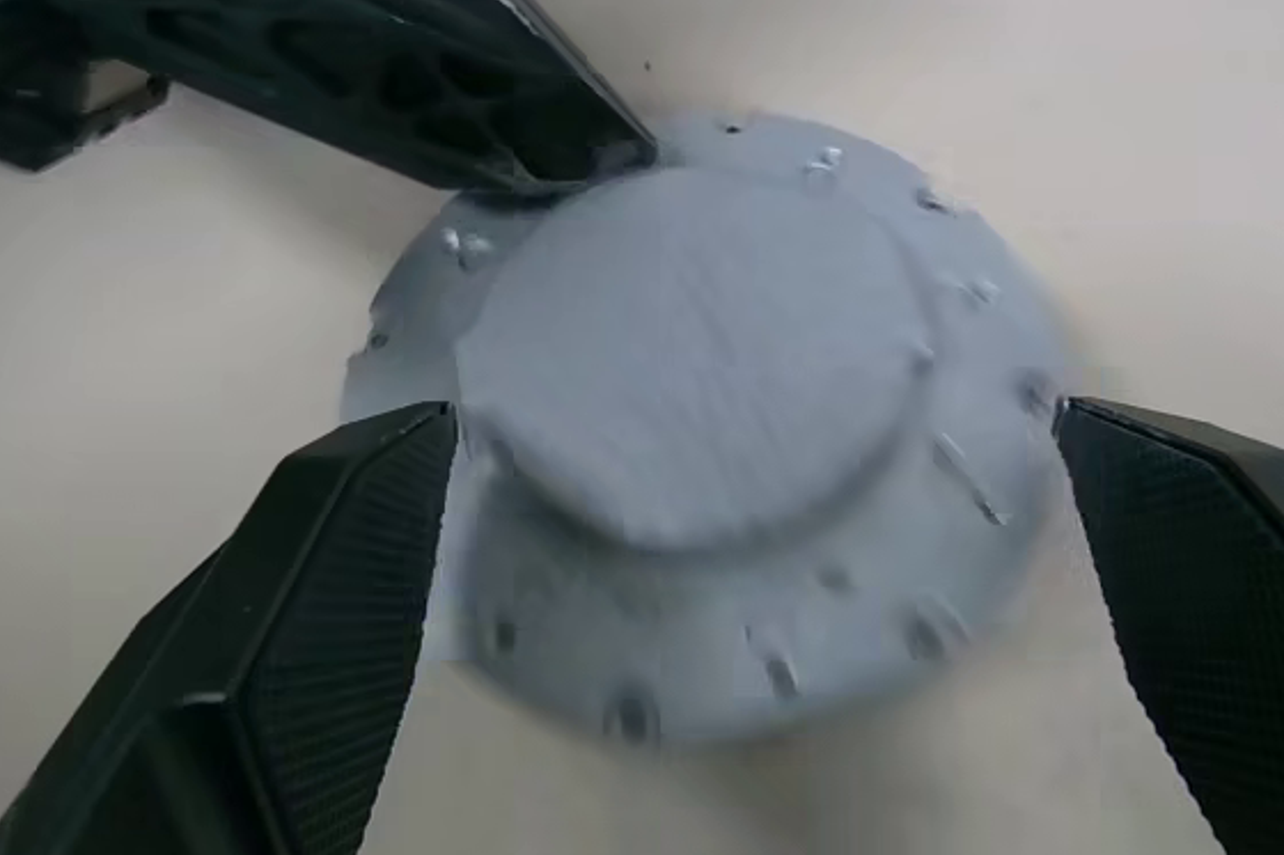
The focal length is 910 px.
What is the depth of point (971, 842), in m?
0.115
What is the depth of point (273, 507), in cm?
7.0
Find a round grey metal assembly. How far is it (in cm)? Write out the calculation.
Location: (748, 374)
Edge pixels: (633, 174), (818, 714)
Apparent size = sqrt((818 - 633)**2 + (714 - 174)**2) = 571 px
True size ~ 7.3 cm
Distance = focal length * true size / apparent size = 910 * 7.3 / 571 = 11.6 cm
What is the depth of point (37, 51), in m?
0.110
